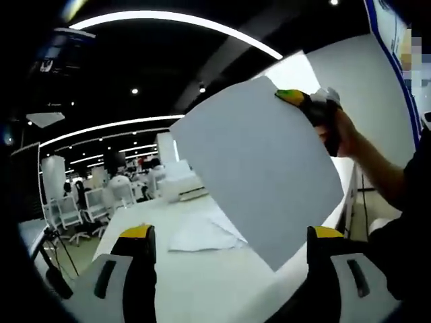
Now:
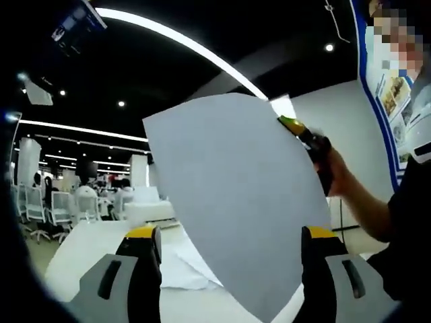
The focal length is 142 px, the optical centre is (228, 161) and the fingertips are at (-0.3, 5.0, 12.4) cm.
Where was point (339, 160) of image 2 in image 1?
[345, 120]
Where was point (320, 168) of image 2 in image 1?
[326, 131]
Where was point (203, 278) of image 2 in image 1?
[232, 237]
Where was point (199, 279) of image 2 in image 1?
[229, 239]
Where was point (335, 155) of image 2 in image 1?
[341, 115]
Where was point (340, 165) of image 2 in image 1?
[347, 125]
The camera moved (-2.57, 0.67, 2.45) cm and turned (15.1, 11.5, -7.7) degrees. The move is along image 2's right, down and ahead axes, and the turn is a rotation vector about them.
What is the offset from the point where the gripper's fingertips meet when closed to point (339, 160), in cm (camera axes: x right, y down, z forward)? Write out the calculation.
Same point in image 1: (345, 120)
Lens distortion: too large to triangulate
Depth: about 21.0 cm
Right of the camera: about 21.1 cm
Down from the camera: about -0.2 cm
From the fingertips = (right, down, depth) - fingertips = (21.1, -0.2, 21.0) - (-0.3, 5.0, 12.4) = (21.4, -5.2, 8.6) cm
Would closing now pinch that exact spot? no
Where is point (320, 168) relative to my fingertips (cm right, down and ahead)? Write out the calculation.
Same point in image 1: (326, 131)
Lens distortion: too large to triangulate
Depth: about 23.8 cm
Right of the camera: about 18.1 cm
Down from the camera: about 1.3 cm
From the fingertips = (right, down, depth) - fingertips = (18.1, 1.3, 23.8) - (-0.3, 5.0, 12.4) = (18.4, -3.7, 11.4) cm
Would closing now pinch that exact spot? no
